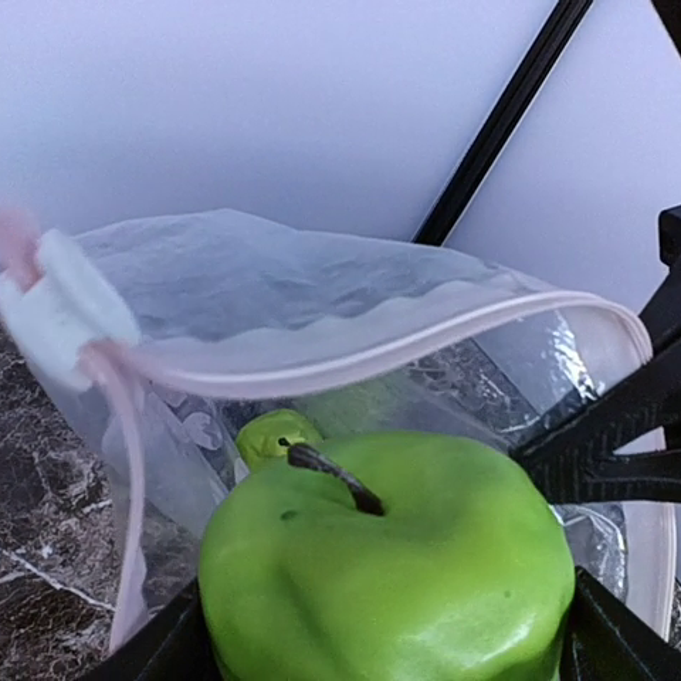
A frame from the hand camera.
the green apple @ (410, 559) fingertip range = 0.04 m
